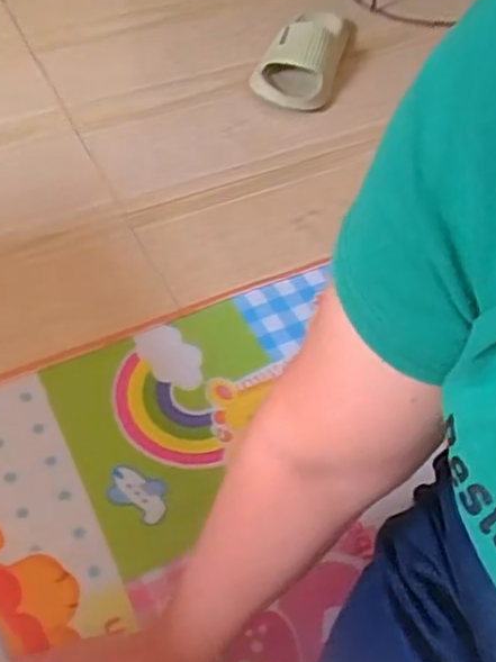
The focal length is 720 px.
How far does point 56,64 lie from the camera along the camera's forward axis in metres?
1.034

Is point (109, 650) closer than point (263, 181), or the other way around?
point (109, 650)

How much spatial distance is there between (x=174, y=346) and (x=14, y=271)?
0.209 metres

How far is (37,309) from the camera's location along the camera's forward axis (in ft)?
2.438

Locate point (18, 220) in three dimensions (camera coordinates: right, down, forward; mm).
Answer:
(-267, -129, 822)

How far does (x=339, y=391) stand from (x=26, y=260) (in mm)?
534

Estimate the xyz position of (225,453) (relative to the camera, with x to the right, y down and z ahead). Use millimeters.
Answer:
(-21, 113, 661)

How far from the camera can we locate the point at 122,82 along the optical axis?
102.5cm

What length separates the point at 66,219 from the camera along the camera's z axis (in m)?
0.836

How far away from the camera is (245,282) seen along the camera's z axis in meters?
0.794

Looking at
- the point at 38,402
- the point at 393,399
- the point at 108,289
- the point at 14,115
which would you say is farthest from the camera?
the point at 14,115

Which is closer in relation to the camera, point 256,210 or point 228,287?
point 228,287

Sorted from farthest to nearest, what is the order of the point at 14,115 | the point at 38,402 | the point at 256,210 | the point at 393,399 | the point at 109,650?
1. the point at 14,115
2. the point at 256,210
3. the point at 38,402
4. the point at 109,650
5. the point at 393,399

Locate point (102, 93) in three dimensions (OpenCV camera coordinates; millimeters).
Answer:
(-204, -334, 995)

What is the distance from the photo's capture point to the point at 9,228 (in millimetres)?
812

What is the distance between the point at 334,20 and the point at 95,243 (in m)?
0.567

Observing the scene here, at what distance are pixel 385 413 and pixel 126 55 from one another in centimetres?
89.0

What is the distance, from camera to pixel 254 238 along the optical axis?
33.21 inches

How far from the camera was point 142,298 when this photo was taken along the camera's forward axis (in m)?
0.769

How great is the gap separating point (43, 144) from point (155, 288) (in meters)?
0.301

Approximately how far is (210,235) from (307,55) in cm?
33.2

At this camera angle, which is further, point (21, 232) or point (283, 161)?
point (283, 161)

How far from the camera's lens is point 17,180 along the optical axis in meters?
0.868
